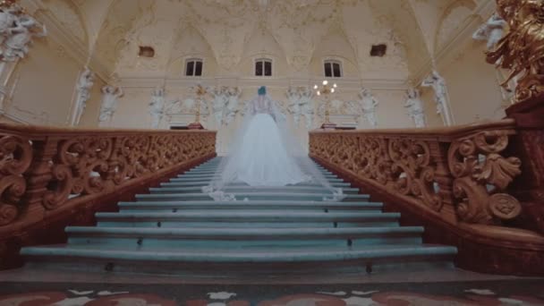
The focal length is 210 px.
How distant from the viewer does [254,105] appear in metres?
5.47

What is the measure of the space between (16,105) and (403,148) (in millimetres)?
10339

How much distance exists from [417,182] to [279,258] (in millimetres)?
1381

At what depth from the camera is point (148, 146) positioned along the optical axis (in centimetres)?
305

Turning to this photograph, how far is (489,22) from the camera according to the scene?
6203mm

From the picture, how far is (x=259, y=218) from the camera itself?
1.93 metres

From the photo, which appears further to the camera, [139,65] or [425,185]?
[139,65]

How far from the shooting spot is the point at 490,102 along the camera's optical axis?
6789 mm

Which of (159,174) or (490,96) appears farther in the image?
(490,96)

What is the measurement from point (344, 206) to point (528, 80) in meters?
1.64

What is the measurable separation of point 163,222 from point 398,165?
2.32 meters

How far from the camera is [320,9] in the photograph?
420 inches

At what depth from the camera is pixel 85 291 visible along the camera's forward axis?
1055 mm

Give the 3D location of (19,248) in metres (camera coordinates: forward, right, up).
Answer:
(1.34, -1.61, -0.61)

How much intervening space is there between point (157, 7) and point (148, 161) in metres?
11.2

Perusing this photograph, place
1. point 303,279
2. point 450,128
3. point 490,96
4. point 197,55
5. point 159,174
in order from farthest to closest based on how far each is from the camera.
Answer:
point 197,55 > point 490,96 > point 159,174 > point 450,128 > point 303,279

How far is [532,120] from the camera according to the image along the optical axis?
1254mm

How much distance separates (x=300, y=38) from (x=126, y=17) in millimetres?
8649

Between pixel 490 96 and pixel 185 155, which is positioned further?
pixel 490 96

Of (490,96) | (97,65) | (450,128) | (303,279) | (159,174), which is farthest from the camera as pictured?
(97,65)

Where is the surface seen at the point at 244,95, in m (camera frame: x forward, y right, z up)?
(10.73, -1.39, 2.93)

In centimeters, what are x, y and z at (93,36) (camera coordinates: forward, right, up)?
(923, -781, 511)

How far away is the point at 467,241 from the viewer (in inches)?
52.2
